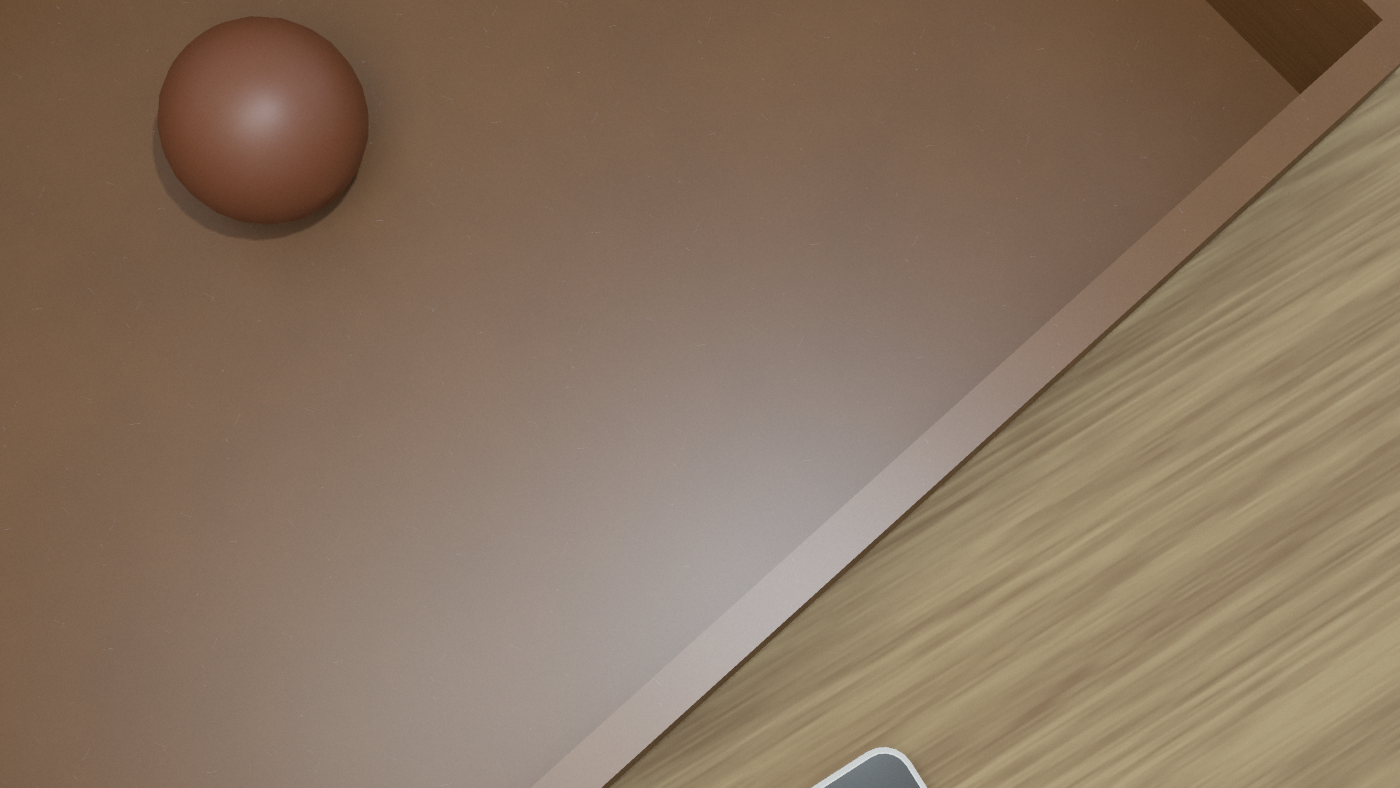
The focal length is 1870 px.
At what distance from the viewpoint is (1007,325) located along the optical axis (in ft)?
2.068

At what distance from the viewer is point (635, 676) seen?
607 mm

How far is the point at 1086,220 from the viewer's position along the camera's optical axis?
2.092 feet

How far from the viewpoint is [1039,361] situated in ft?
1.818

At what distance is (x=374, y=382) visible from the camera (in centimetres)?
62.5

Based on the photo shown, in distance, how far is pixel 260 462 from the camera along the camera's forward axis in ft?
2.034

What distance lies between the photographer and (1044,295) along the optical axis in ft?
2.075

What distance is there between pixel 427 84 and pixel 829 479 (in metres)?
0.194

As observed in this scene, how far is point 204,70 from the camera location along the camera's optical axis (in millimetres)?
579

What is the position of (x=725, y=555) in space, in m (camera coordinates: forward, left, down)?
(0.615, -0.008, 0.053)

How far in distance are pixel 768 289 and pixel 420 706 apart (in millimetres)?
179

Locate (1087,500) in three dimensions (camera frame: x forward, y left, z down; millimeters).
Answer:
(622, -129, 35)

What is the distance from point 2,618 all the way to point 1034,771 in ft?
1.110

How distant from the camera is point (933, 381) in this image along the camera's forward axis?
0.626 m

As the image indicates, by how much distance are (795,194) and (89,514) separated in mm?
258

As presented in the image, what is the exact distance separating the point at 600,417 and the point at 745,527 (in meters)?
0.061

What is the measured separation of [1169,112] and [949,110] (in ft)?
0.249

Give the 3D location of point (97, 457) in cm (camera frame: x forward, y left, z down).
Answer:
(62.0, 19.9, 2.1)
